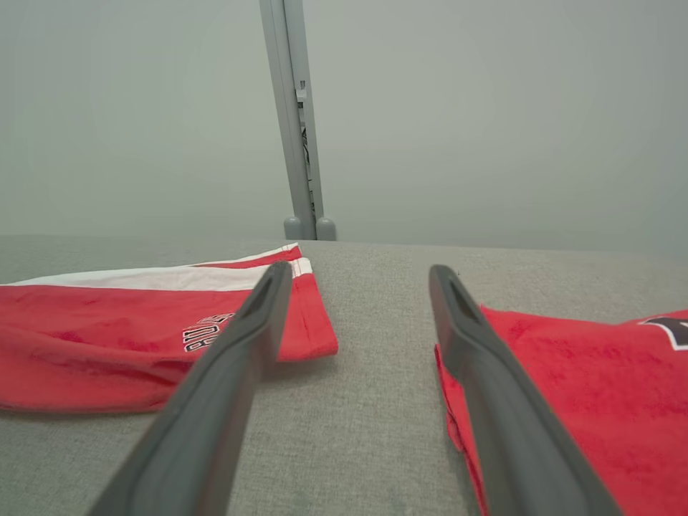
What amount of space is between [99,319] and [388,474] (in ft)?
0.740

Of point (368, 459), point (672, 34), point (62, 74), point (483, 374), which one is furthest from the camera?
point (62, 74)

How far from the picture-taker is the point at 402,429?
0.669 ft

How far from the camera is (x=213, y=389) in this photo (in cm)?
6.8

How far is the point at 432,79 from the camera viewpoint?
0.540 meters

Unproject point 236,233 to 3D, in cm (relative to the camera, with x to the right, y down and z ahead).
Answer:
(-23.6, -5.4, 78.7)

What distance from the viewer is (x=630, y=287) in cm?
31.4

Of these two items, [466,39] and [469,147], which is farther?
[469,147]

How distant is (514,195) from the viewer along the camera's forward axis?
61.2 centimetres

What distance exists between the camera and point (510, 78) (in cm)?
51.4

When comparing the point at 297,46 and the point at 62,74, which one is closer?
the point at 297,46

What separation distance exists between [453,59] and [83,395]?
1.920 ft

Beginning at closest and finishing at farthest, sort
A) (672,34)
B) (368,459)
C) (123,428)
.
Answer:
(368,459) < (123,428) < (672,34)

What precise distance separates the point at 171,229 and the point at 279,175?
1.029 ft

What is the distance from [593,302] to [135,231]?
907 mm

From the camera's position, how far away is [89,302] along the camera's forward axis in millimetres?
280

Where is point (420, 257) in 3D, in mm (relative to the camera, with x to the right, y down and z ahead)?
(83, -1, 379)

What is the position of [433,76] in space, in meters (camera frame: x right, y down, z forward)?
(0.139, -0.285, 0.537)

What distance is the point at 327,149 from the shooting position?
0.642 metres

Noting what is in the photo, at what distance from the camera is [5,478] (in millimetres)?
199

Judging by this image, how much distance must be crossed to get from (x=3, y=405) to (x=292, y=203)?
553 millimetres

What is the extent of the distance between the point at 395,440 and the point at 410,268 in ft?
0.613

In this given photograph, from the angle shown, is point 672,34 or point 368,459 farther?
point 672,34
